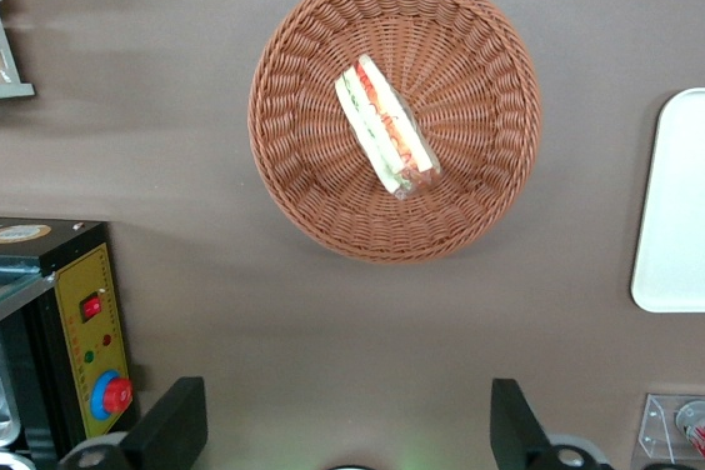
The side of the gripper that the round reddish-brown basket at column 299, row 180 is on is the left.
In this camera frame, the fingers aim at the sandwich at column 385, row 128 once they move up.
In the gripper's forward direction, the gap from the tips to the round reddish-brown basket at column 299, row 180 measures 39.0 centimeters.
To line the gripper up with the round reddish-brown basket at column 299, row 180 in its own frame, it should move 8.5 centimeters to the left and 4.4 centimeters up.
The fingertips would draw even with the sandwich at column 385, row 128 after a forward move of 30.5 centimeters.
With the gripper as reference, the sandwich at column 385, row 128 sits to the right.
